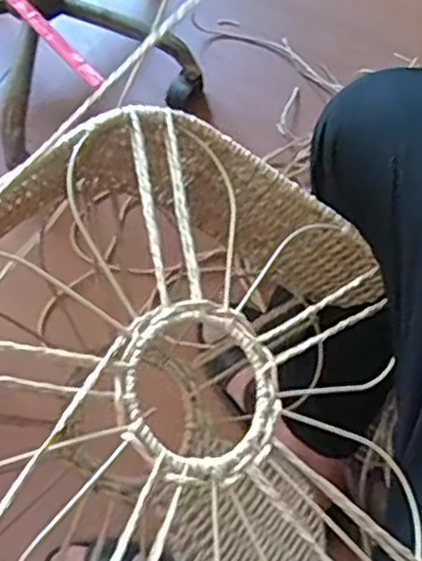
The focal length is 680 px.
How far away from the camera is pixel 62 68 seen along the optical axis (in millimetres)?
1022

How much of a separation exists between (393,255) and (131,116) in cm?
19.6

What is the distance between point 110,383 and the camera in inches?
14.90

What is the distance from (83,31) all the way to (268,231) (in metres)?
0.638

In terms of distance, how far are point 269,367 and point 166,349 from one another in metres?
0.116

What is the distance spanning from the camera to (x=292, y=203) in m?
0.487

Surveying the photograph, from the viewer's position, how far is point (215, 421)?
517 mm

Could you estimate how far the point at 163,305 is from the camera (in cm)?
40.6

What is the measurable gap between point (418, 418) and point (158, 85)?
0.703m

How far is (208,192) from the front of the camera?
0.522 metres

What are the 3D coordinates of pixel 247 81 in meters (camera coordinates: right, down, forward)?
(0.058, -0.311, 1.023)

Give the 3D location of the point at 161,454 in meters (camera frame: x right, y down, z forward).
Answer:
(-0.026, 0.091, 0.376)

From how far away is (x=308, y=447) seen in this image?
69.6cm

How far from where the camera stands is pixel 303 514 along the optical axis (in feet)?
1.706

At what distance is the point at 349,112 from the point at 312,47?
0.626 metres

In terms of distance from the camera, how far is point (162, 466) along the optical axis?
37.5 cm

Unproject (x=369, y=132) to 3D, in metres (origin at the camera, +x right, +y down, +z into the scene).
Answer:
(0.108, -0.101, 0.448)

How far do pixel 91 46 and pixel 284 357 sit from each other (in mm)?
764
